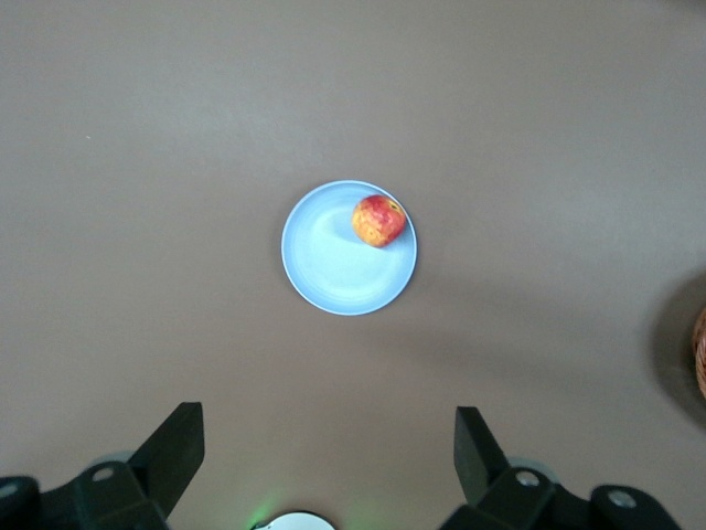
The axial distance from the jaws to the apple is 42 centimeters.
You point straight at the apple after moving 4 centimeters right and 9 centimeters up.
